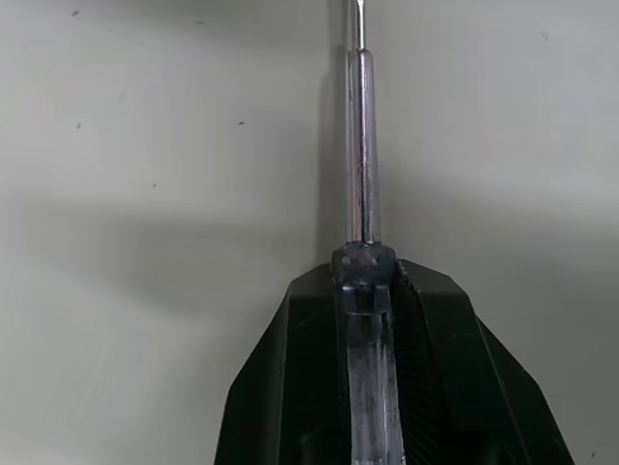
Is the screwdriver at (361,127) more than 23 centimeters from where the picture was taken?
No

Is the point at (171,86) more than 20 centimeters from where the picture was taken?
No

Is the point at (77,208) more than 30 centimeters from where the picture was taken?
No

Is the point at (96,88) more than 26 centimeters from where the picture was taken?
No

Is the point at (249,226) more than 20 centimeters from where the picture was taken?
No

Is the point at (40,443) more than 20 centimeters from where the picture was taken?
No

